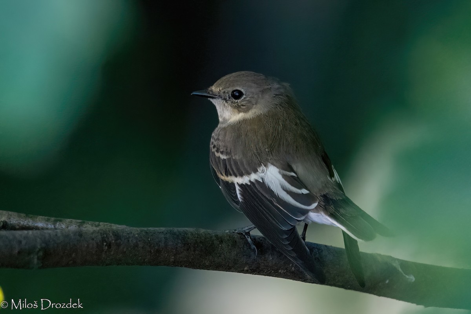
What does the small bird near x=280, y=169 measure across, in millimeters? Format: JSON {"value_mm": 48}
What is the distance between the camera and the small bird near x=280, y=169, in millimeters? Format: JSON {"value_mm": 293}
